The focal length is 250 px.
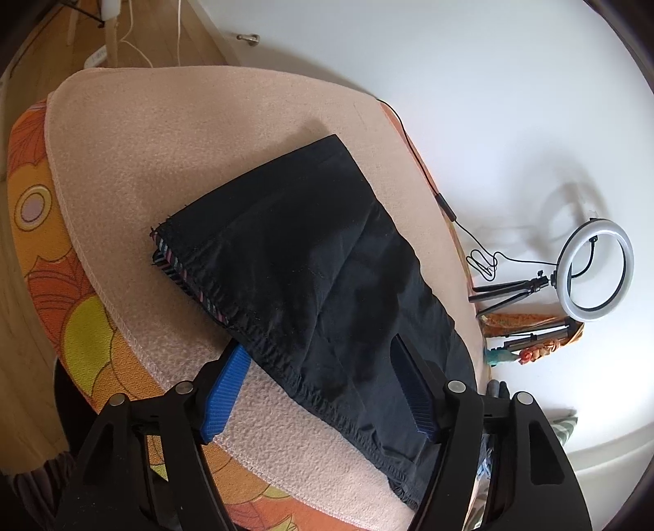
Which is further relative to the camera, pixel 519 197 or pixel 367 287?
pixel 519 197

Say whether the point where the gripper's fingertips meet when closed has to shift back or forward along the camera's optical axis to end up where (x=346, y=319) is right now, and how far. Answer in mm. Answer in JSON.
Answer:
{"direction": "forward", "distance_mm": 42}

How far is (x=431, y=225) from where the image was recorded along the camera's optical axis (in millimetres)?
392

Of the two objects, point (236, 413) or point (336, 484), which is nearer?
point (236, 413)

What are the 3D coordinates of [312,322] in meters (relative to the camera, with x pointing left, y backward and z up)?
(0.006, -0.142, -0.030)

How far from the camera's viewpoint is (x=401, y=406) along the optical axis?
18.8 cm

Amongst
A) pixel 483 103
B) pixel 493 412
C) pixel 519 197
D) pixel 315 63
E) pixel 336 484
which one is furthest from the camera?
pixel 315 63

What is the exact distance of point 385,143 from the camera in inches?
13.69

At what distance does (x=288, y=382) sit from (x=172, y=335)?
0.213 feet

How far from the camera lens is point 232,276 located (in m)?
0.114

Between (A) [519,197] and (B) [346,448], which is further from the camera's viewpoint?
(A) [519,197]

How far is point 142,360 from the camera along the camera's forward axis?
83 millimetres

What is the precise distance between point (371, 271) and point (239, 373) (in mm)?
142

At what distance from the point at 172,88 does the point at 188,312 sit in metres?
0.155

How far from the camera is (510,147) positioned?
0.385 m

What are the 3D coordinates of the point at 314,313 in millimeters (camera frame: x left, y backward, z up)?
(5, -145, -25)

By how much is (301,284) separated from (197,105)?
5.67 inches

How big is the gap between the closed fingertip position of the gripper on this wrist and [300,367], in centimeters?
2.2

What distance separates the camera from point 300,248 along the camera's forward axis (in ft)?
0.494

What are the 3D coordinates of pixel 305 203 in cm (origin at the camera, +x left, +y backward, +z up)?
(1.1, -16.6, 4.6)

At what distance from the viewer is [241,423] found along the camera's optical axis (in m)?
0.105

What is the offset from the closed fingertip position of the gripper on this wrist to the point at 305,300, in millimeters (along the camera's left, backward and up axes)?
(10, -10, 18)

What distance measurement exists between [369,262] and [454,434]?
16.7cm

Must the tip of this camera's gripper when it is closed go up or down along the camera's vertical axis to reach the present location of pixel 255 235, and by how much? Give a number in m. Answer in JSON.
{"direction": "up", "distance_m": 0.054}

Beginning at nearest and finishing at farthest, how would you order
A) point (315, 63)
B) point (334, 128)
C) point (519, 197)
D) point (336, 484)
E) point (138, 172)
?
point (138, 172) < point (336, 484) < point (334, 128) < point (519, 197) < point (315, 63)

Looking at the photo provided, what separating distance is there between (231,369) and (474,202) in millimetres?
604

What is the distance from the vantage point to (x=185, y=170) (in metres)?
0.119
